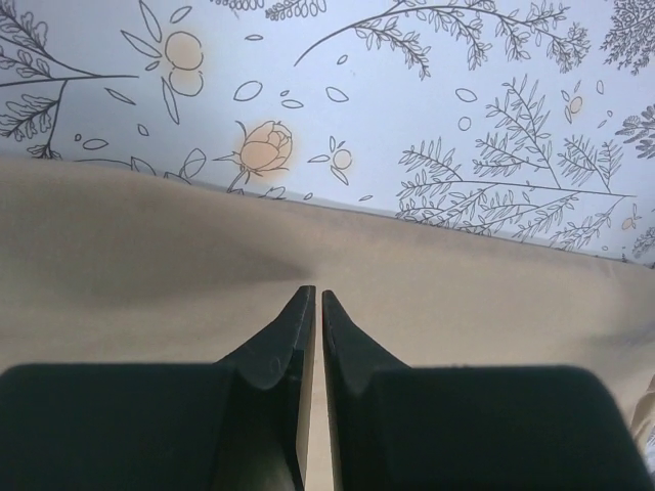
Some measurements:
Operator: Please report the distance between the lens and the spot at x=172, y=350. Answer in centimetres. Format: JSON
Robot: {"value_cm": 16.1}
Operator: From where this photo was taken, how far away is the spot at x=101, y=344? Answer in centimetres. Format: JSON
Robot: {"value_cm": 14.9}
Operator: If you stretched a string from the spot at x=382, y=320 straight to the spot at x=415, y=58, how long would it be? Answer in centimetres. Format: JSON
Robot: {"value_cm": 11.8}
